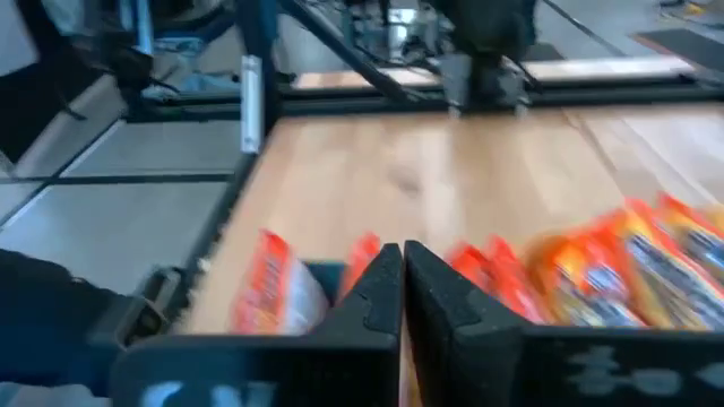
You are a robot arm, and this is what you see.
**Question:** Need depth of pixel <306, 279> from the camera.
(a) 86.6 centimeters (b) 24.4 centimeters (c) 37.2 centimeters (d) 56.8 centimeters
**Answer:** b

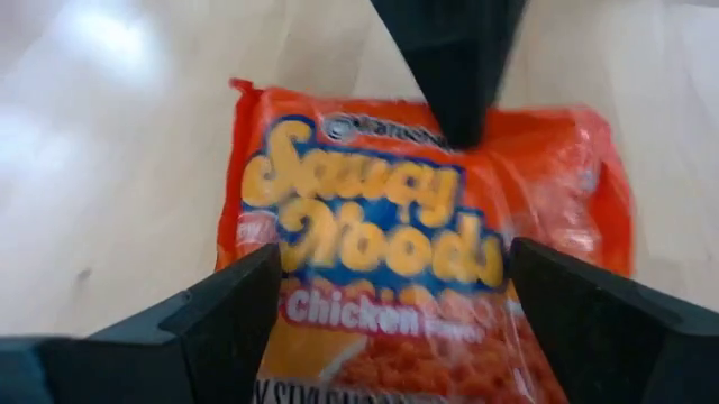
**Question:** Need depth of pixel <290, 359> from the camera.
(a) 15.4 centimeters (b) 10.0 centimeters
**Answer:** b

